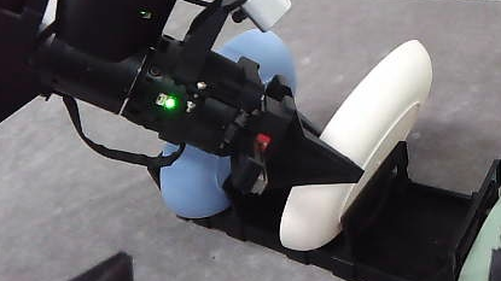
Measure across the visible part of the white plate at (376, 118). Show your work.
Actual size ≈ 19.5 cm
Opposite edges: (285, 246), (424, 49)
Apparent size = √((424 − 285)² + (246 − 49)²) = 241 px
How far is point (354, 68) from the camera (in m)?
0.740
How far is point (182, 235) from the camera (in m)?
0.582
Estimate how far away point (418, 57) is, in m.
0.423
